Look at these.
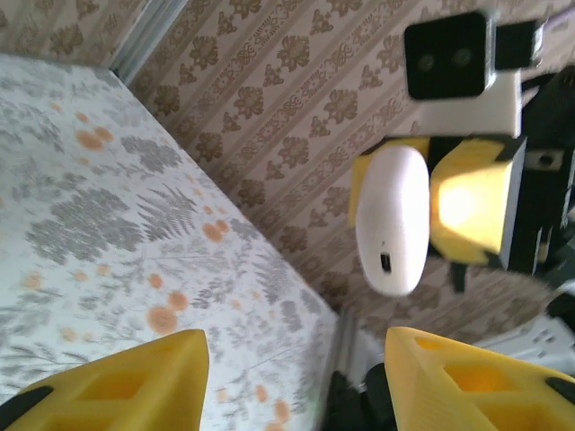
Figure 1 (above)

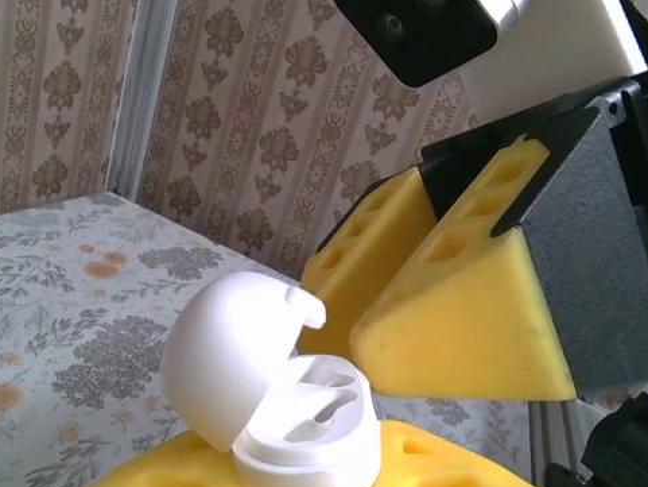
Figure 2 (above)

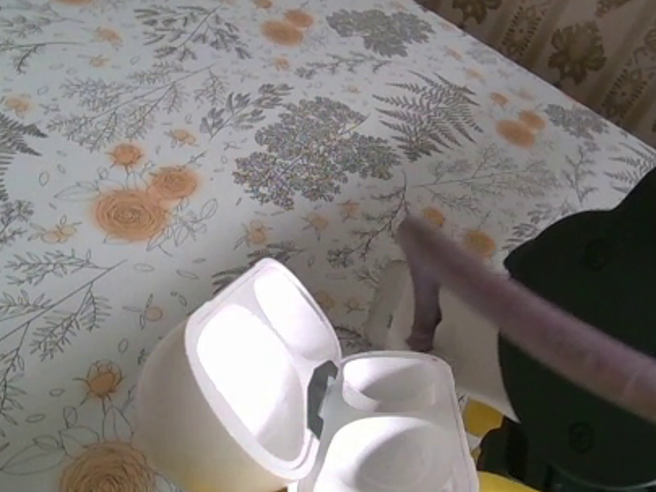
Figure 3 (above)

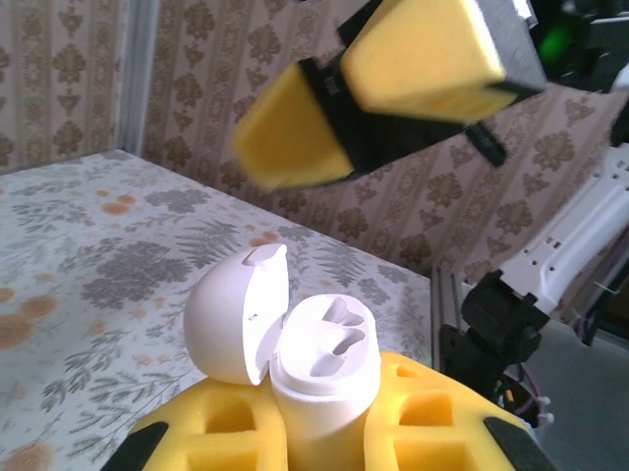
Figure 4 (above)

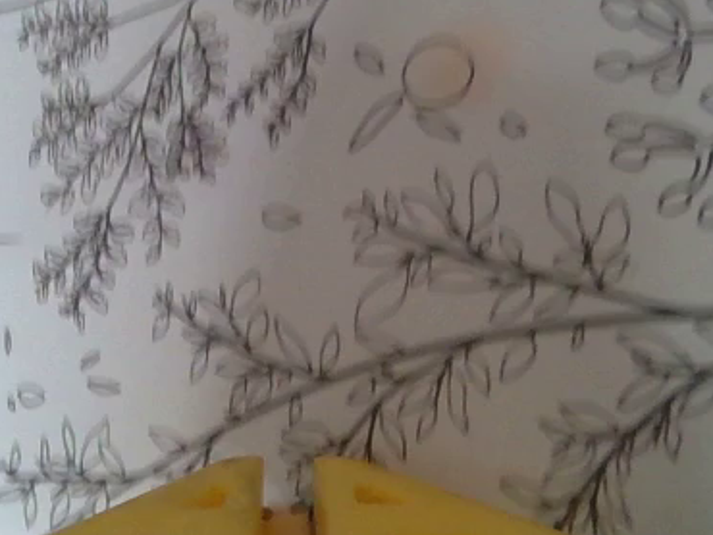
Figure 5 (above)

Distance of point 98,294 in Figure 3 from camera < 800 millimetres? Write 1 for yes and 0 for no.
1
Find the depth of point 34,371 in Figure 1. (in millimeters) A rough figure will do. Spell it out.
two hundred ninety-four millimetres
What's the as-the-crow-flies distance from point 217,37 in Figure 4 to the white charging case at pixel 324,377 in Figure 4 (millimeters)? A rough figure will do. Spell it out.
eight hundred twenty-two millimetres
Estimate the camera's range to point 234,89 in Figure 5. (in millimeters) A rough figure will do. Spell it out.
one hundred five millimetres
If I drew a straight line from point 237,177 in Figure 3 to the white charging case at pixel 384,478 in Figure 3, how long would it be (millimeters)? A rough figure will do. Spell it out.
three hundred eighty-nine millimetres
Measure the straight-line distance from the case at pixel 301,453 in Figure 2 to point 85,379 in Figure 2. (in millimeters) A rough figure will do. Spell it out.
four hundred forty-six millimetres
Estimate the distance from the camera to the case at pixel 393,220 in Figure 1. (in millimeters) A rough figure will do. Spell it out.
one hundred three millimetres
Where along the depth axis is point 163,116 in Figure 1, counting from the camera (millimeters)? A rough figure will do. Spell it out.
seven hundred ninety-eight millimetres
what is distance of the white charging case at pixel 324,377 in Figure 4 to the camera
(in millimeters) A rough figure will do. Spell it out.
sixty-five millimetres
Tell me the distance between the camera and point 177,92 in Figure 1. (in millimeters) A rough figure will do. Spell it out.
seven hundred seventy-four millimetres
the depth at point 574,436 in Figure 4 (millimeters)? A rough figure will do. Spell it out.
four hundred eighty-four millimetres
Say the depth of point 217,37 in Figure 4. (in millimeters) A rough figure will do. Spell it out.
seven hundred forty-seven millimetres
